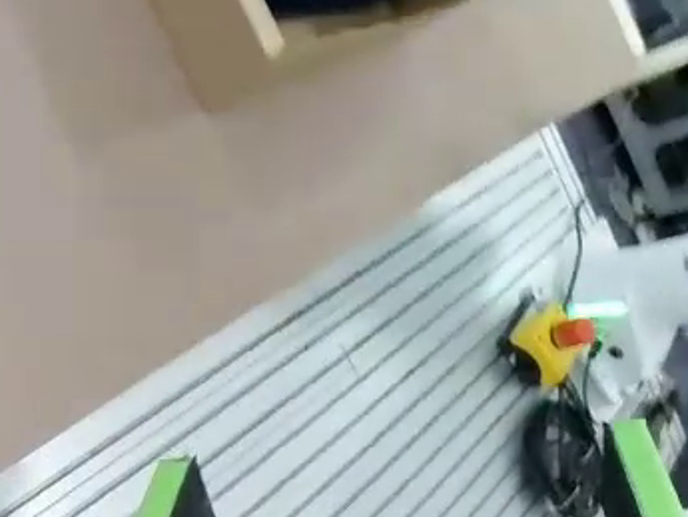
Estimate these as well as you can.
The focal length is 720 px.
[request] what is distance of pixel (168, 504) to the camera
Report lengths in mm. A rough figure will do. Return JSON.
[reply] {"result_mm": 120}
[request] Checking: how far is pixel (224, 490) from my camera right now, in mm? A rough figure will do. Return JSON.
[reply] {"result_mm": 602}
[request] What is the true 3D distance from pixel (184, 266) to pixel (168, 504), in mm? A rough figure will do. Return JSON.
[reply] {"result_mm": 359}
[request] Report the depth value at pixel (581, 96). Report lengths in mm. A rough figure will do. Return JSON.
[reply] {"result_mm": 845}
